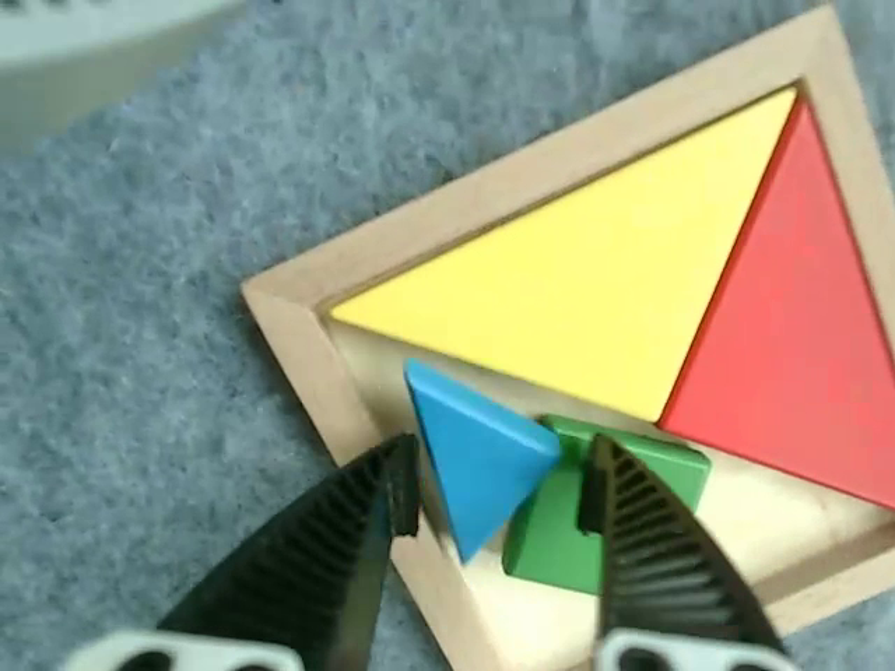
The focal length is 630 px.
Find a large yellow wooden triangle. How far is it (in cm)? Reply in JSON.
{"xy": [588, 280], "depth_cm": 12.2}
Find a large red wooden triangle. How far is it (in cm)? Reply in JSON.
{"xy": [797, 322], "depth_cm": 12.5}
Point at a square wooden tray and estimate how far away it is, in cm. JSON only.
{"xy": [301, 351], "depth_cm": 12.3}
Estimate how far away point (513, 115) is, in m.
0.12
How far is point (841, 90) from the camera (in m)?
0.12
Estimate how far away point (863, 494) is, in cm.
13.4
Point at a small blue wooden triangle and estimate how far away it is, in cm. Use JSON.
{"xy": [476, 448], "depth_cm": 11.8}
